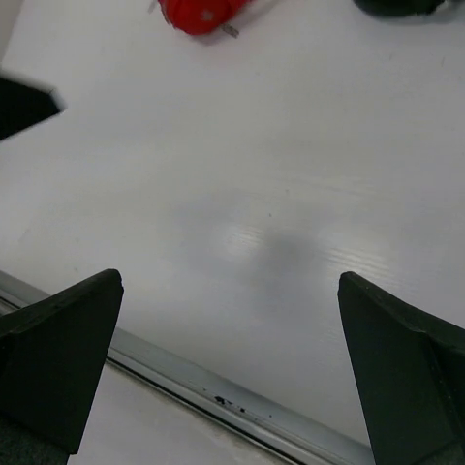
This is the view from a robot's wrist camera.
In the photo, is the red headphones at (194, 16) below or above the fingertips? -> The red headphones at (194, 16) appears above the fingertips in the photo.
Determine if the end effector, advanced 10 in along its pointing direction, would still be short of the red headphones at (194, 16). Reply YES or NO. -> YES
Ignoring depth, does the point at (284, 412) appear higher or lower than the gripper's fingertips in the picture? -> In the picture, the point at (284, 412) appears lower than the gripper's fingertips.
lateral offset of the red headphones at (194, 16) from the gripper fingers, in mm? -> From here, 54 mm left.
